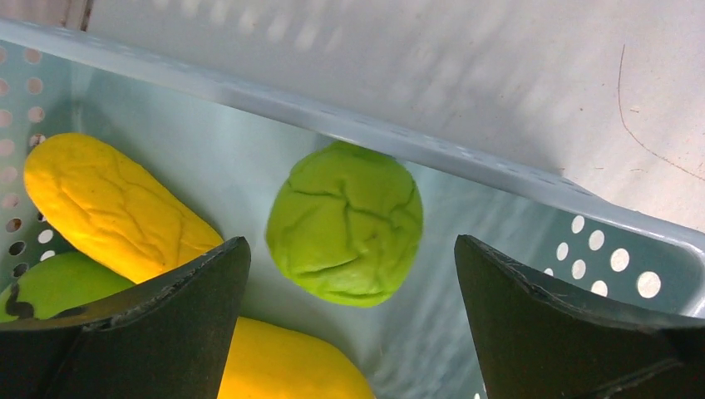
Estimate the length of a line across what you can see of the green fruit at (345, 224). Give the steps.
Real size: about 6.3 cm
Edges: (274, 201), (417, 247)
Size in pixels = sqrt((417 - 274)^2 + (247 - 201)^2) = 150 px
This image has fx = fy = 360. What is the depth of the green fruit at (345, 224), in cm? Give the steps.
Depth = focal length * real size / size in pixels = 360 * 6.3 / 150 = 15.1 cm
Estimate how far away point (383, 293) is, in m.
0.146
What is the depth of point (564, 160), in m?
0.172
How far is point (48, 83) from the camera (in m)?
0.179
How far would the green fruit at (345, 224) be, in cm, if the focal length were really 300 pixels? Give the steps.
Depth = focal length * real size / size in pixels = 300 * 6.3 / 150 = 12.6 cm
